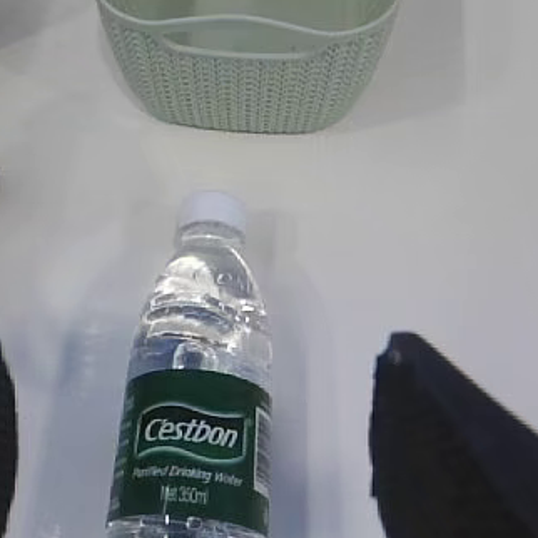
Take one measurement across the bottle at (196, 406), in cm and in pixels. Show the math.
True span ≈ 5.7 cm
Endpoints: (123, 405), (269, 407)
Span in pixels = √((269 − 123)² + (407 − 405)²) = 146 px
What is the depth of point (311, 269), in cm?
40.1
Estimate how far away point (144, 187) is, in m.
0.43
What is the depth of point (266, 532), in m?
0.30
